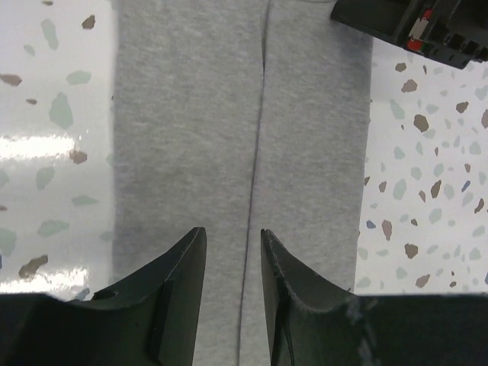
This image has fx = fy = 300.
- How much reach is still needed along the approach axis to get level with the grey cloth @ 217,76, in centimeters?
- about 12.4 centimeters
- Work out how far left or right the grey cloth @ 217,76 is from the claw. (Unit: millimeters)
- left by 14 millimeters
